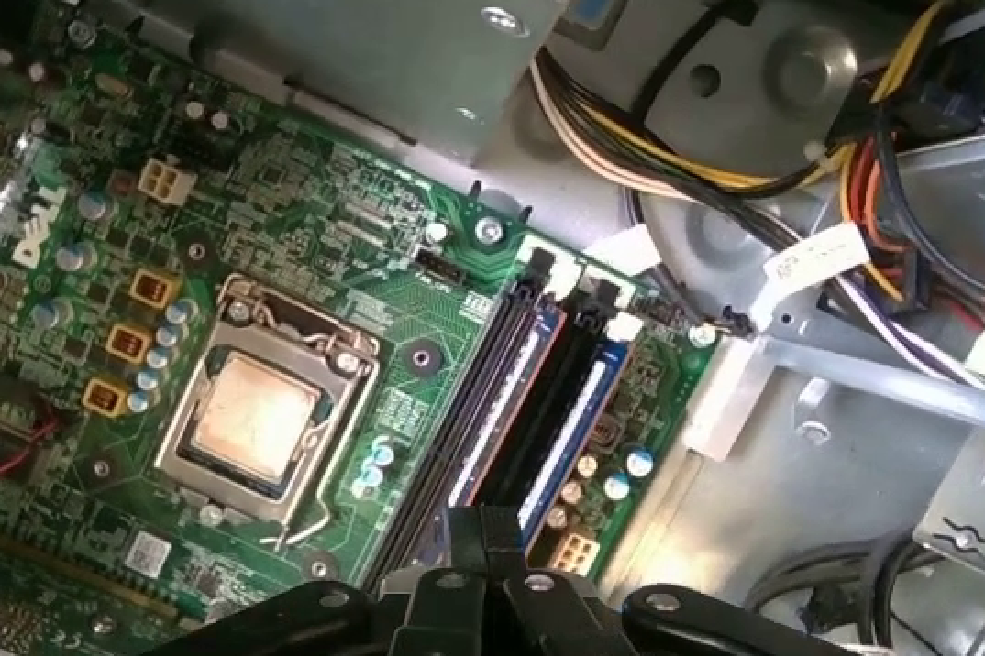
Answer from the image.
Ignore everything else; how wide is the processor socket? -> 5.0 cm.
